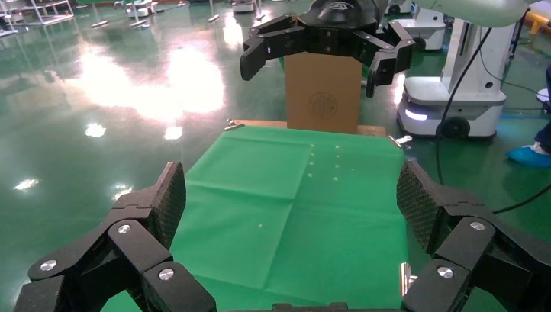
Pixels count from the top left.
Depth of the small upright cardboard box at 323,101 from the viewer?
75.0 inches

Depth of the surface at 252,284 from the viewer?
25.6 inches

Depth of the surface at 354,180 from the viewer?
36.4 inches

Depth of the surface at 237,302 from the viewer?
24.2 inches

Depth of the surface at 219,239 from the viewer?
29.6 inches

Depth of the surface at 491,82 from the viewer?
87.1 inches

